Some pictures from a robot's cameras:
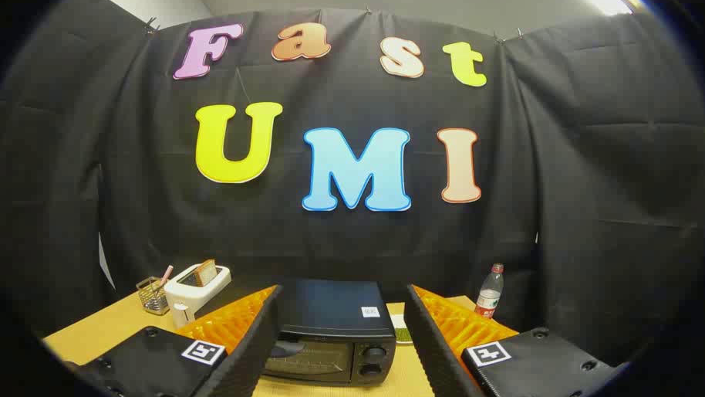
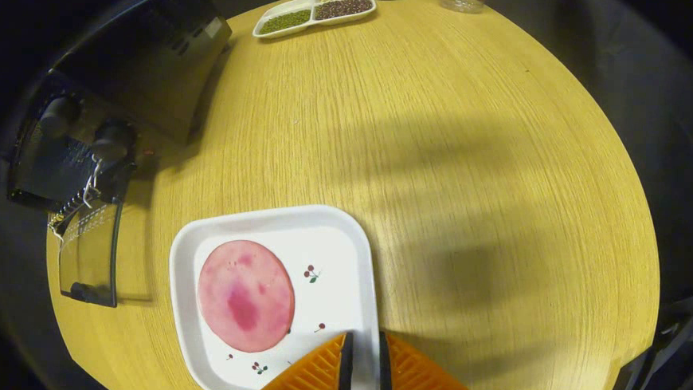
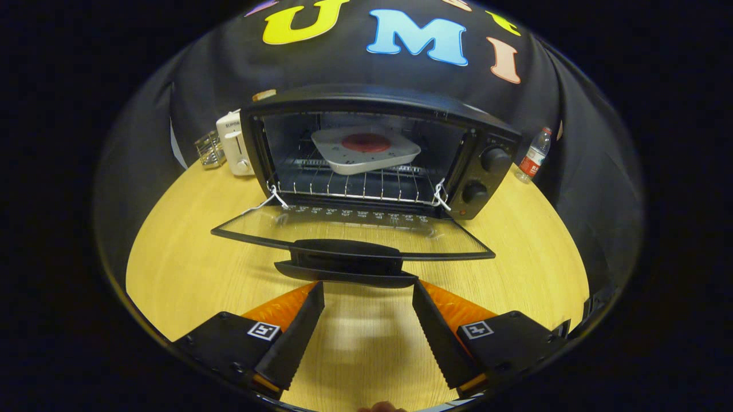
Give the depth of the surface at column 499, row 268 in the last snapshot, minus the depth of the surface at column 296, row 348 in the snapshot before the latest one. 3.6 in.
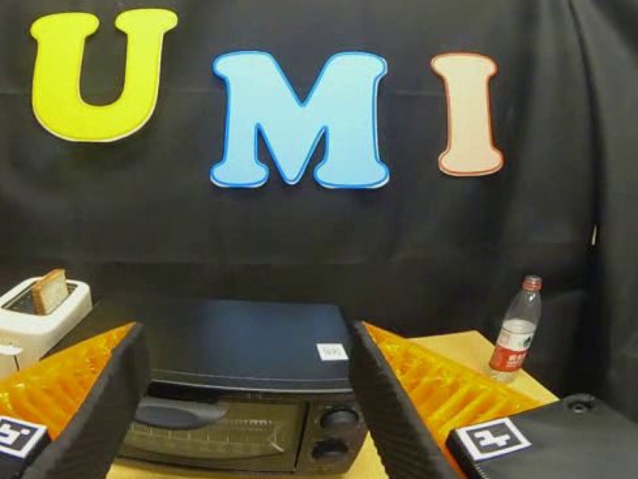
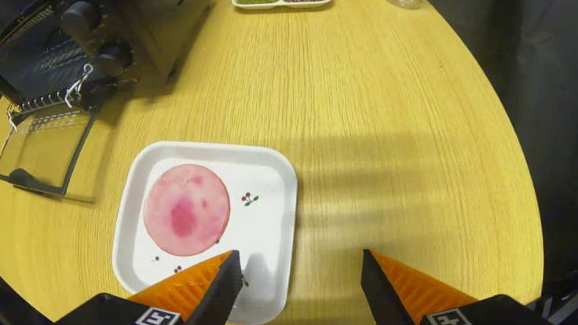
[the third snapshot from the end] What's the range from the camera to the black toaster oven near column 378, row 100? 5.3 in.
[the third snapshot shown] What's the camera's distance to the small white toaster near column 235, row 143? 10.7 in.
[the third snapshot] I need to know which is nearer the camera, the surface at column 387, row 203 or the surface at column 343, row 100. The surface at column 343, row 100.
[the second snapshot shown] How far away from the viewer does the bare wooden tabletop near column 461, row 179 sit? 5.8 in.
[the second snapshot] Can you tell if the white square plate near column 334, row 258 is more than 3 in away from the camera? Yes.
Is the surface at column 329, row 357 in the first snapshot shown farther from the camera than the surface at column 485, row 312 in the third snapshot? Yes.
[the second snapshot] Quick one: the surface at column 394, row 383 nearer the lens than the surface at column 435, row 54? Yes.
